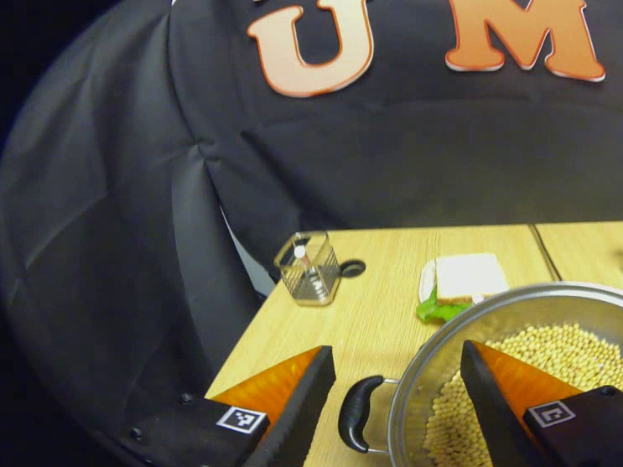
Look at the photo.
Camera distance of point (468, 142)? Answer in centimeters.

39.5

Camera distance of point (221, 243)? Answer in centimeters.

79.5

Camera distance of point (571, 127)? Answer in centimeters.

26.8

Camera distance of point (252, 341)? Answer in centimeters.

47.4

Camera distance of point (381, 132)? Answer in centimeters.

46.4

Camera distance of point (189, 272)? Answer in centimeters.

73.4

